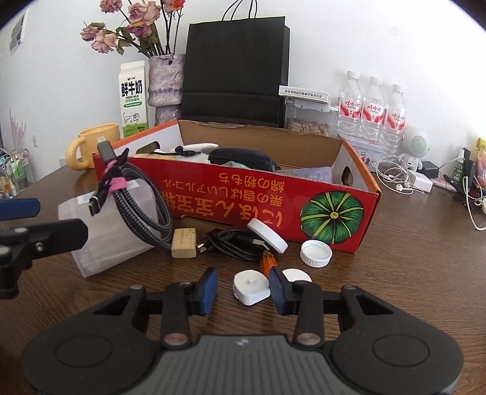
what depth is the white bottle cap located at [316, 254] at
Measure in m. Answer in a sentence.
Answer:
That's 0.201m.
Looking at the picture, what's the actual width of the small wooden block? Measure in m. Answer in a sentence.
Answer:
I'd say 0.023m.
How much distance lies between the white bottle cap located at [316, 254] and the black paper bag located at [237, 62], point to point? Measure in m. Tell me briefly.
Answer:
Somewhere around 0.467m.
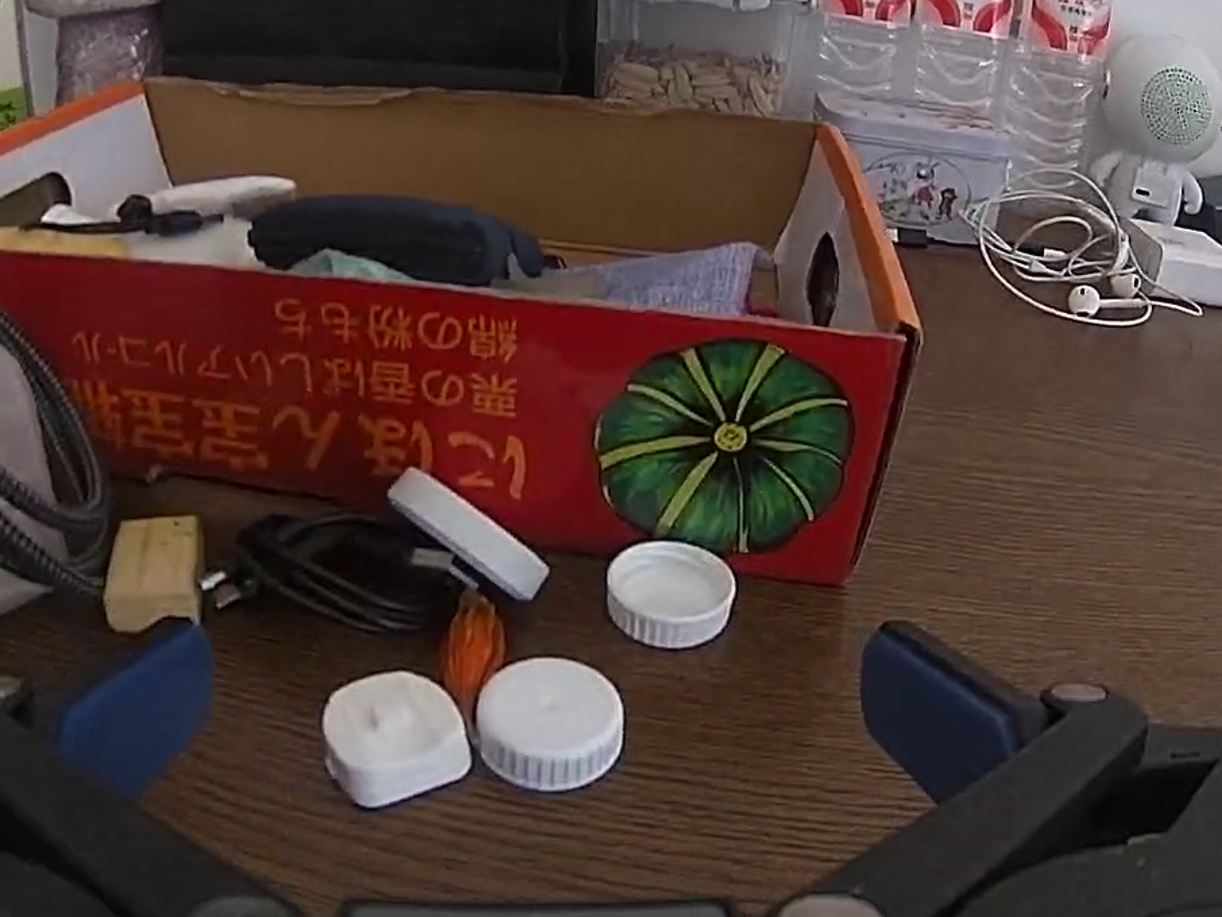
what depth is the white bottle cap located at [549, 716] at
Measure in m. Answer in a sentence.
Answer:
That's 0.193m.
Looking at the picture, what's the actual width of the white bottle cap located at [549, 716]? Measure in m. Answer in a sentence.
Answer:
I'd say 0.029m.
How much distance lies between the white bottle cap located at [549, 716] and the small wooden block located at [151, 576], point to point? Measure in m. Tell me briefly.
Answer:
Somewhere around 0.099m.
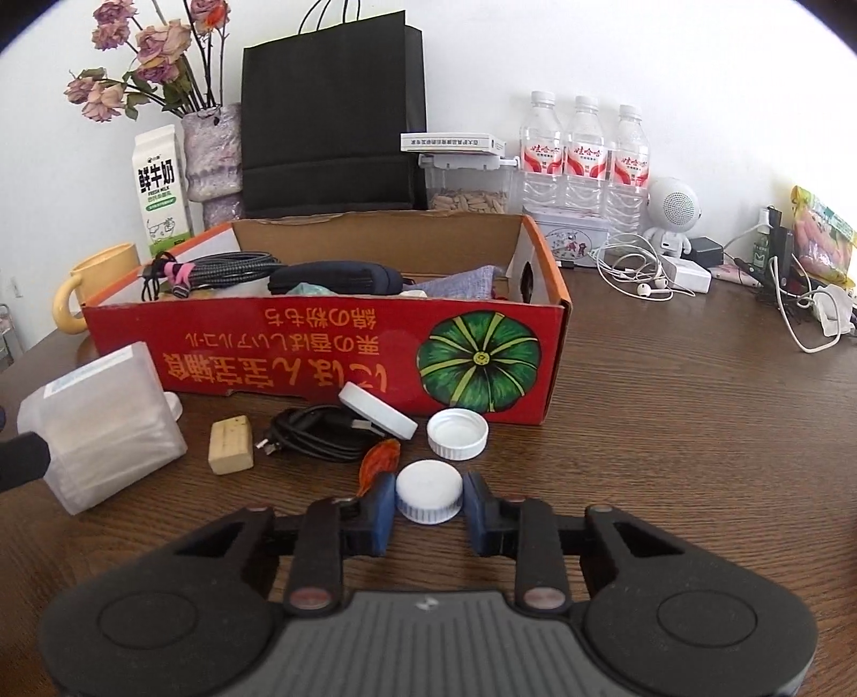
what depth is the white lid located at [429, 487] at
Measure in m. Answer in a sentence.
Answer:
That's 0.131m.
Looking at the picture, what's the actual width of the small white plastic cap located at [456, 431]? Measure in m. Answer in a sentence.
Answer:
I'd say 0.030m.
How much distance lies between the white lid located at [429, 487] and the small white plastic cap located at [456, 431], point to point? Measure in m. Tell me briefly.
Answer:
Somewhere around 0.069m.
